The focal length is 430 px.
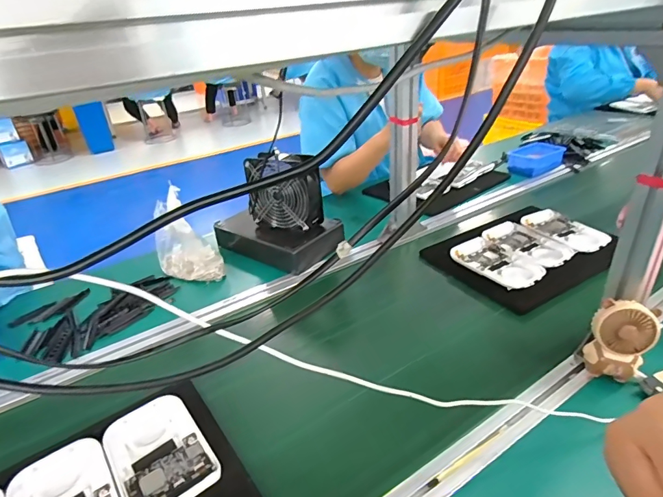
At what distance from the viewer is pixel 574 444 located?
52.8 cm

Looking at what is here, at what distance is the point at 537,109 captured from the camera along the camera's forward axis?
2512 mm

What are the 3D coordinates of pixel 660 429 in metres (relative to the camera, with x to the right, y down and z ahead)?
(0.142, 0.078, 0.183)

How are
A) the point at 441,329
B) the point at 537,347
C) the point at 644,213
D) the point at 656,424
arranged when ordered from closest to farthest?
the point at 656,424 → the point at 644,213 → the point at 537,347 → the point at 441,329

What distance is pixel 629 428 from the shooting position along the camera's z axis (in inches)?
7.64

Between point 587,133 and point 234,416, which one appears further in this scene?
point 587,133

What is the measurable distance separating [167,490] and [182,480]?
1.7 centimetres

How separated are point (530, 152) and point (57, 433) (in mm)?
1238

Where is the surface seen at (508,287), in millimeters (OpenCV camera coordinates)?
(303, 66, 729)

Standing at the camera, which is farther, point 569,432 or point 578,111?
point 578,111

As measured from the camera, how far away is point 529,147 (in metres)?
1.201

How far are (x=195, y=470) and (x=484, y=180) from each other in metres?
1.001

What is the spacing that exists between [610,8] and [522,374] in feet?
1.502

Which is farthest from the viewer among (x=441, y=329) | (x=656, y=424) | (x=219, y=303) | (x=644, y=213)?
(x=219, y=303)

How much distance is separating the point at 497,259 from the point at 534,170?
452 millimetres

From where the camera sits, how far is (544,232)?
33.66 inches

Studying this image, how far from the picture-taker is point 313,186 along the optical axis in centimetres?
83.8

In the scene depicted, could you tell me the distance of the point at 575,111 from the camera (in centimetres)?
176.0

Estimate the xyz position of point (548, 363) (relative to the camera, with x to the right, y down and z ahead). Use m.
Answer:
(0.298, 0.158, 0.586)

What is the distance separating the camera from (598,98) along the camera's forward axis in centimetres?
163.6

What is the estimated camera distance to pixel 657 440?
0.181 meters

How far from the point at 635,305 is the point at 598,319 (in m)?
0.043

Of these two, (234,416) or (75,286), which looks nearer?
(234,416)
